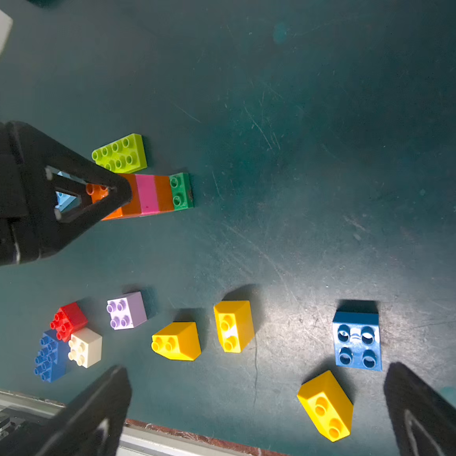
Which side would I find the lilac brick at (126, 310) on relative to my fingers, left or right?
Left.

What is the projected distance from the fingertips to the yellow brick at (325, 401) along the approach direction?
Approx. 6.0 cm.

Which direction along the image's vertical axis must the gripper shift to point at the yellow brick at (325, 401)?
Down.

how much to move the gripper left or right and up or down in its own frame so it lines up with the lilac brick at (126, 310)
Left 13.6 cm / down 10.9 cm.

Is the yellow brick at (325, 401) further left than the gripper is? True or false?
False.

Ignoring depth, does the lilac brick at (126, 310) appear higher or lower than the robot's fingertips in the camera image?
Higher.

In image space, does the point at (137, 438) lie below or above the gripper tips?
Below.

